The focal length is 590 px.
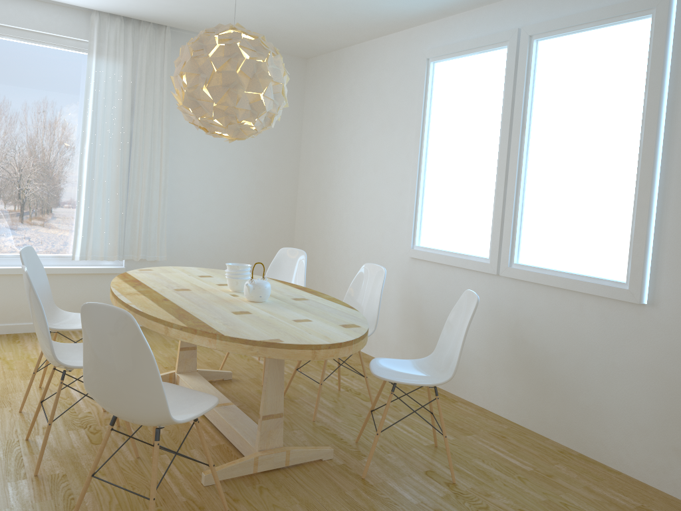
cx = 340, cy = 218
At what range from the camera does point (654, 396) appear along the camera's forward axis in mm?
2963

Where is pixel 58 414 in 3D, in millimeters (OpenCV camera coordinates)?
(-1569, 1090, 3279)

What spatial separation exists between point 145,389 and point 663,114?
2736 millimetres

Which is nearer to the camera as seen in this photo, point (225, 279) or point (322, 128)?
point (225, 279)

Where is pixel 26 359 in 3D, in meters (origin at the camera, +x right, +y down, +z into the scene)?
(-2.23, 1.00, 4.18)

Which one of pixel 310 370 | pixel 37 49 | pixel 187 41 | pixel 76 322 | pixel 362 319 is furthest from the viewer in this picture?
pixel 187 41

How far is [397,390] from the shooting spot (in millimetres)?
4117

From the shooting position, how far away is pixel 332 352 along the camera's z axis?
243 centimetres

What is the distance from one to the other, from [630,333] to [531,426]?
90cm

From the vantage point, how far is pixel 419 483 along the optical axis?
110 inches

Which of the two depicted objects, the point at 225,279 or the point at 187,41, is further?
the point at 187,41

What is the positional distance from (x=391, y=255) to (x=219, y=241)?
6.06ft

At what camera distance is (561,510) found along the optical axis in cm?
265

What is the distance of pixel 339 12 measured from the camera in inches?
174

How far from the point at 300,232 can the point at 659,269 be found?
12.2ft

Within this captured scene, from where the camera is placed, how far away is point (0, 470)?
8.59 ft

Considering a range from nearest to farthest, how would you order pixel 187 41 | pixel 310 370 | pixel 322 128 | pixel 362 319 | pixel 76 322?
pixel 362 319
pixel 76 322
pixel 310 370
pixel 187 41
pixel 322 128

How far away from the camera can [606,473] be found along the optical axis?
10.0 feet

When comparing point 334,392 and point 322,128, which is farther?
point 322,128

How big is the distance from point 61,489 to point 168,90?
11.9ft

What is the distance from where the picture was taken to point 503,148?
3789 millimetres

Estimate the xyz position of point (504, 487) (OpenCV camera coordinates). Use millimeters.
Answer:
(787, 1290, 2824)

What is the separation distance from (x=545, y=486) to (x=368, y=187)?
9.29 feet
